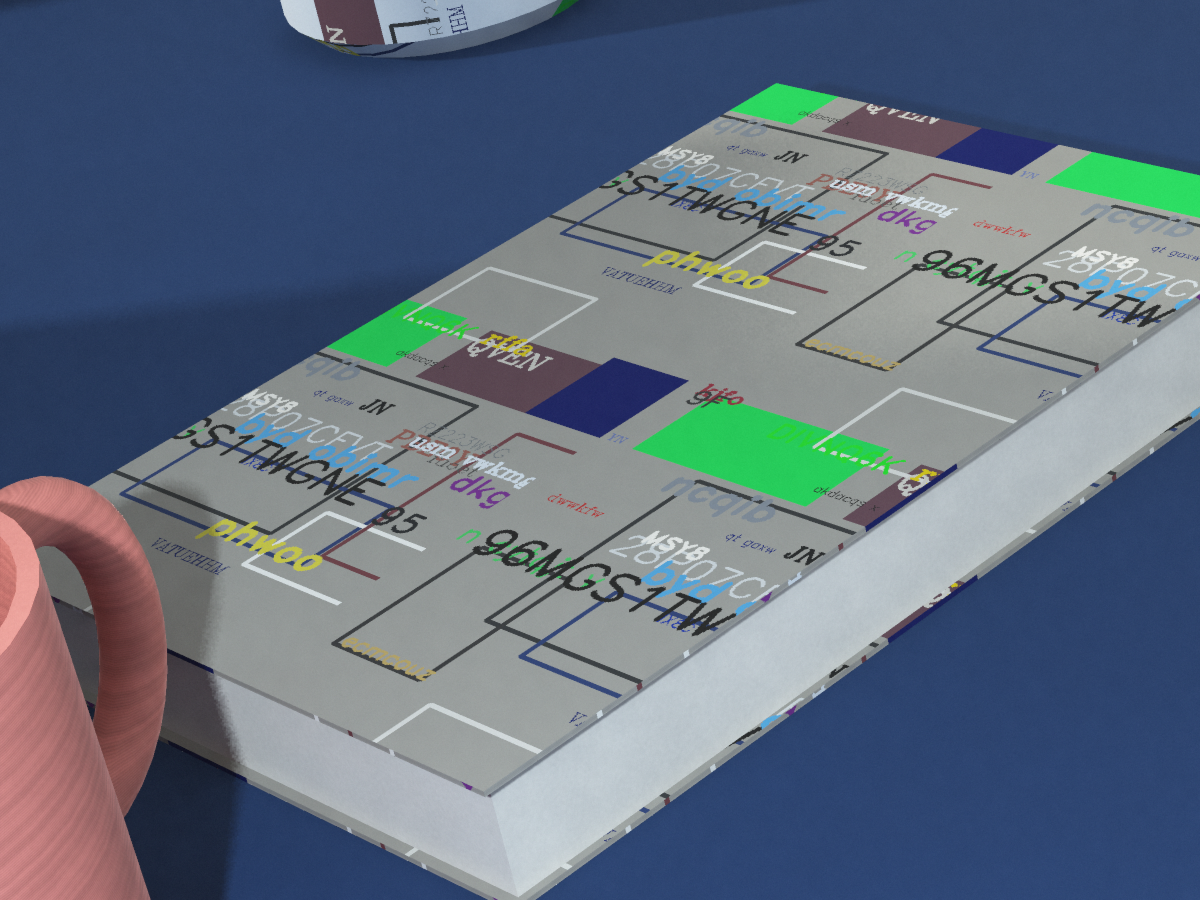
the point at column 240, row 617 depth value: 56.1 cm.
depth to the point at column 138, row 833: 55.3 cm.
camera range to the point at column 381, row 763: 52.7 cm.
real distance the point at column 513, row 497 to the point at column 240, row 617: 4.9 cm.
